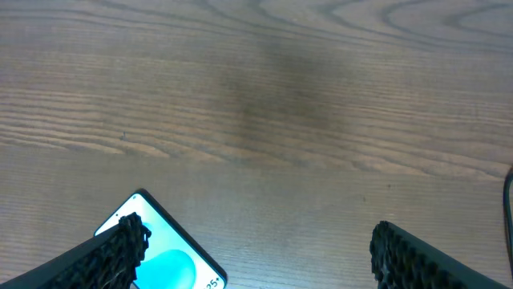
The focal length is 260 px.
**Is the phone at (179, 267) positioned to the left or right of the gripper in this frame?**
Looks like left.

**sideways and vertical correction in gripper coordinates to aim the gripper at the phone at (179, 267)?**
The gripper should go 9.1 cm left and 18.7 cm down.

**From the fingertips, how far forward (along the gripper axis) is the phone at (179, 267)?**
Around 13.5 cm forward.

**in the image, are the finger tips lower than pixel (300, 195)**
Yes.

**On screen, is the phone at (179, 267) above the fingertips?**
No.

